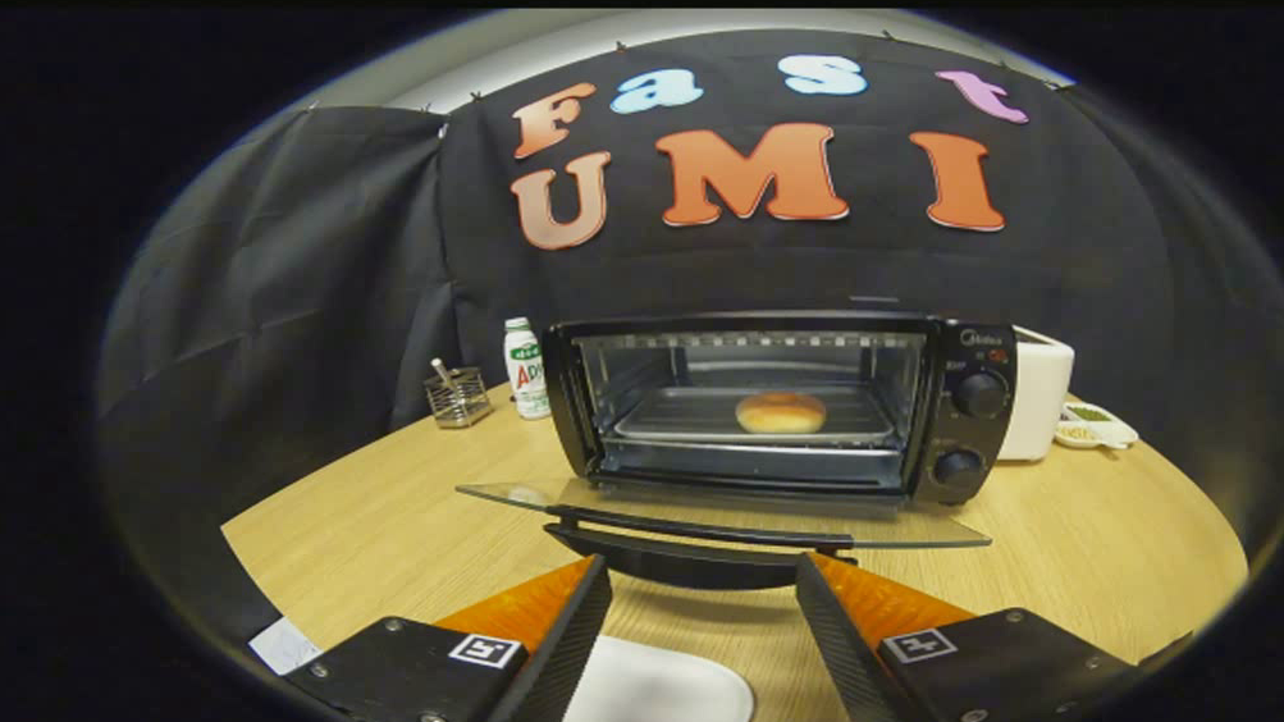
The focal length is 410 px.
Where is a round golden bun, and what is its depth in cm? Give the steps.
Location: (781, 414)
Endpoints: (735, 413), (826, 413)
Size in pixels = 826 − 735 = 91 px
Physical size ≈ 8.1 cm
Depth = focal length × physical size / size in pixels = 410 × 8.1 / 91 = 36.5 cm
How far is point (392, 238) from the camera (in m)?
0.809
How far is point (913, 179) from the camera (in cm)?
61.1
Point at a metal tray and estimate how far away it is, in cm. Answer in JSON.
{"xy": [667, 420], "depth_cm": 40.2}
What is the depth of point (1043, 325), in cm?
64.0
